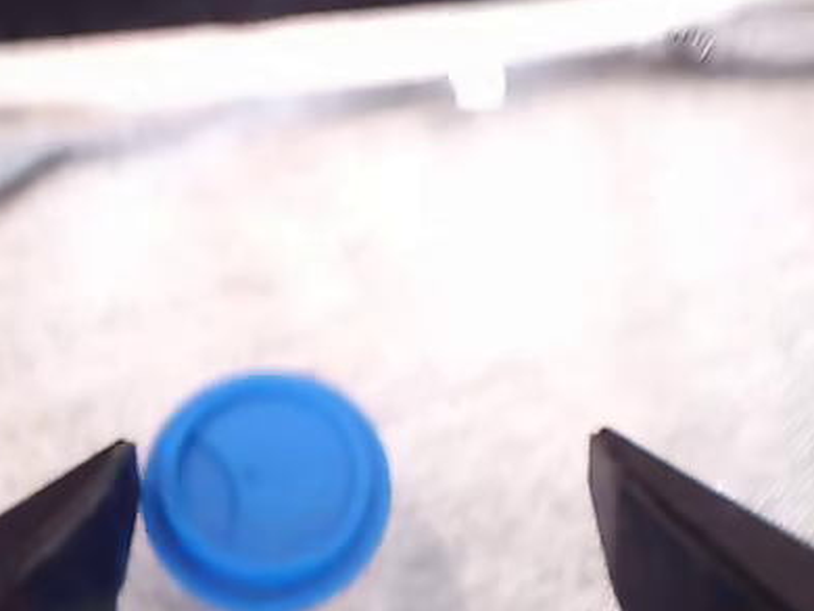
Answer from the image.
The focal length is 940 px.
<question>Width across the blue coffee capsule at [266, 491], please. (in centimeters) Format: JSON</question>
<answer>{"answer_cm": 4}</answer>
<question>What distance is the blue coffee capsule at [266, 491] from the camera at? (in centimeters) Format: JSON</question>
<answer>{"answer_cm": 14}</answer>
